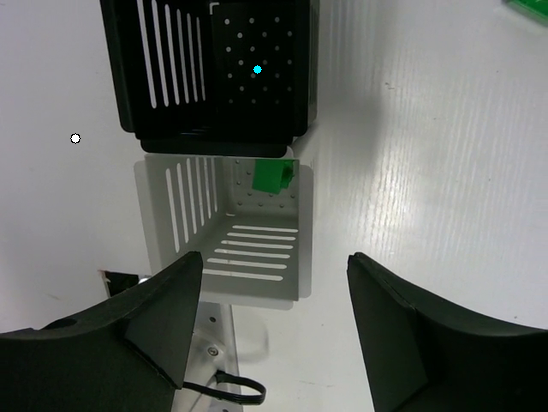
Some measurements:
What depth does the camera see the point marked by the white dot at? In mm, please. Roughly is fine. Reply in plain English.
The estimated depth of the point marked by the white dot from the camera is 273mm.
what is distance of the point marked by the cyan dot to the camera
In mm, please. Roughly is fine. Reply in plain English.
The point marked by the cyan dot has a depth from the camera of 231mm.
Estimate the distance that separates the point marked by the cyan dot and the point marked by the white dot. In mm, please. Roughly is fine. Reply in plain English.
The direct distance between the point marked by the cyan dot and the point marked by the white dot works out to 163mm.
